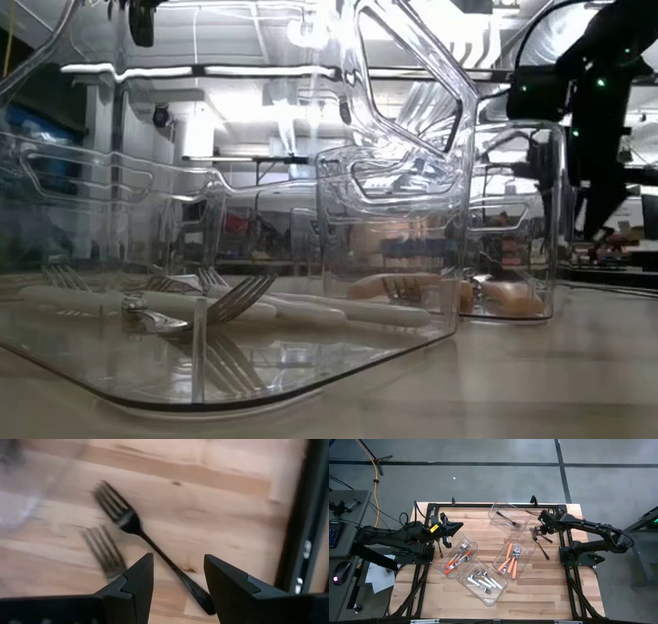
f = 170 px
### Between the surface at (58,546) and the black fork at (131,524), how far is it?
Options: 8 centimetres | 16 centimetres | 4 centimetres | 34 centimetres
8 centimetres

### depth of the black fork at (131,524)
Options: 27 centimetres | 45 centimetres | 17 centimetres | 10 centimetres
17 centimetres

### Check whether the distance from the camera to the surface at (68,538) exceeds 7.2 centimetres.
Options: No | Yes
Yes

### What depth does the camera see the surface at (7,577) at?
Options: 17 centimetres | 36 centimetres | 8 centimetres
17 centimetres

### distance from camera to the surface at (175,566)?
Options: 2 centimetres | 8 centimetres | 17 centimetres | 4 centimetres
17 centimetres

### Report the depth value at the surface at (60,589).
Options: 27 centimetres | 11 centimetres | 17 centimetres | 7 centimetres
17 centimetres

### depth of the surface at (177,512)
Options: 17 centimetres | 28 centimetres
17 centimetres

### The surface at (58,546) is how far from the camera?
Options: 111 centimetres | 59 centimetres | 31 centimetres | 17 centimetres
17 centimetres

